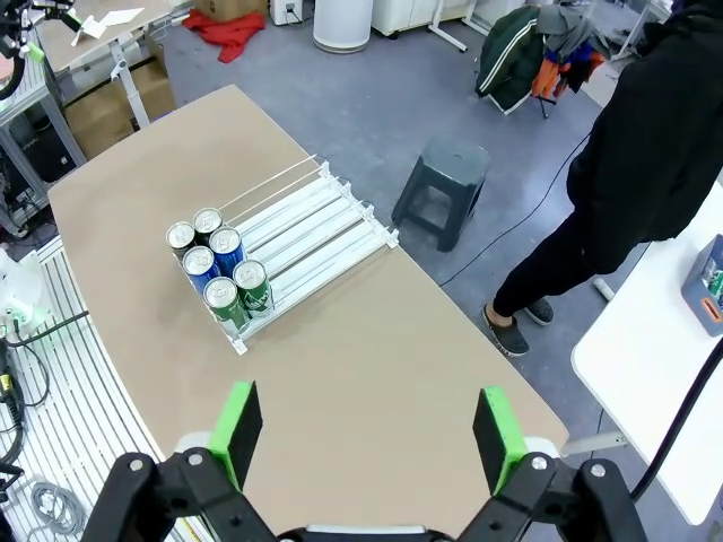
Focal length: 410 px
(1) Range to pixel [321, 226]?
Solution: Relative to the camera, pixel [321, 226] sits at a depth of 2.7 feet.
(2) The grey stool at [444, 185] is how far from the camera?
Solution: The grey stool at [444, 185] has a depth from the camera of 5.2 feet.
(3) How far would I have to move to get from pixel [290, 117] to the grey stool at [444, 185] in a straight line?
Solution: From pixel [290, 117] to the grey stool at [444, 185] it is 3.5 feet.
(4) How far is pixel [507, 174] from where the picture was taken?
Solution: The camera depth at pixel [507, 174] is 7.0 feet.
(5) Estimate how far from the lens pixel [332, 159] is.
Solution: From the lens, pixel [332, 159] is about 6.7 feet away.
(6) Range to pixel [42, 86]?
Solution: The distance between the lens and pixel [42, 86] is 3.9 feet.
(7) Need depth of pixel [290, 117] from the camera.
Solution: The range from the camera to pixel [290, 117] is 7.1 feet.
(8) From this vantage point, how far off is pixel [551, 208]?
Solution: Pixel [551, 208] lies at roughly 6.8 feet from the camera.
